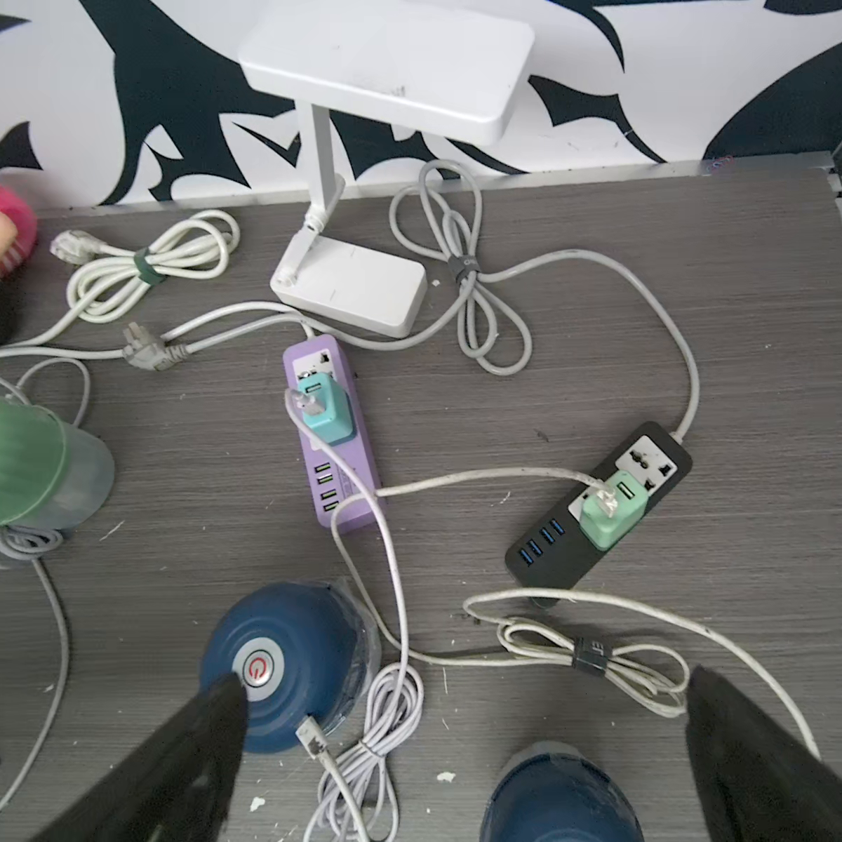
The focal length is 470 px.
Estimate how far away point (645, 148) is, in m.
0.488
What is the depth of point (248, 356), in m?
0.461
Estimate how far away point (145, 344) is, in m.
0.444
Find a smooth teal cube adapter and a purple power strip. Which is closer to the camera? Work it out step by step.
Smooth teal cube adapter: at (332, 422), depth ≈ 37.1 cm
Purple power strip: at (318, 355), depth ≈ 41.5 cm
Comparison: 37.1 < 41.5
Closer to the camera: smooth teal cube adapter
